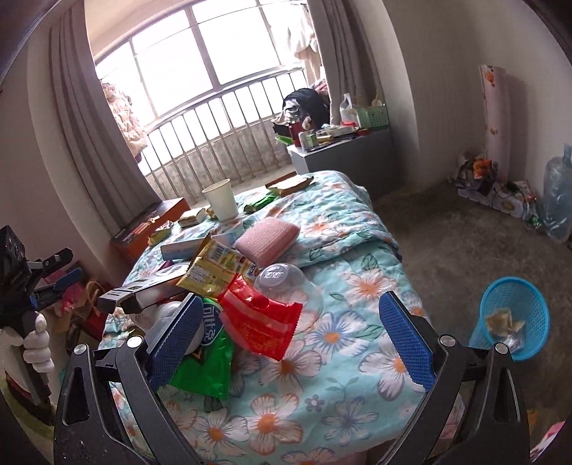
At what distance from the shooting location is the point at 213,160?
7.226 feet

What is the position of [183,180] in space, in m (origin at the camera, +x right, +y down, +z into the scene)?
(-1.243, -0.612, 2.233)

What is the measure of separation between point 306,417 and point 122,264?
5.152 ft

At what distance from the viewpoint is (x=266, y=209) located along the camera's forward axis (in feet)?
1.500

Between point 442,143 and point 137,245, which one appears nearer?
point 137,245

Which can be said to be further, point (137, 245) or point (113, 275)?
point (113, 275)

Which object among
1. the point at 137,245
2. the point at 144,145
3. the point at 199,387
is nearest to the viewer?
the point at 199,387

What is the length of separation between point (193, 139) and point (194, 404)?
7.824ft

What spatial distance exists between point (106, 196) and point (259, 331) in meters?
1.568

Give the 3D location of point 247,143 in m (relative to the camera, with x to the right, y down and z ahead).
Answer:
(-0.485, -0.980, 2.199)

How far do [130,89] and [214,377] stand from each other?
281.3 centimetres

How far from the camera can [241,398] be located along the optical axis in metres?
0.180

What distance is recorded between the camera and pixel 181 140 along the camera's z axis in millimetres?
1993

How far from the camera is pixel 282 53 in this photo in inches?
71.83

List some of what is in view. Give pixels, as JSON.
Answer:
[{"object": "blue bin", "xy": [515, 315]}]

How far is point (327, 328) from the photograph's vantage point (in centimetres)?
22.4

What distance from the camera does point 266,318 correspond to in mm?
203

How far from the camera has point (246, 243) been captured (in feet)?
1.129
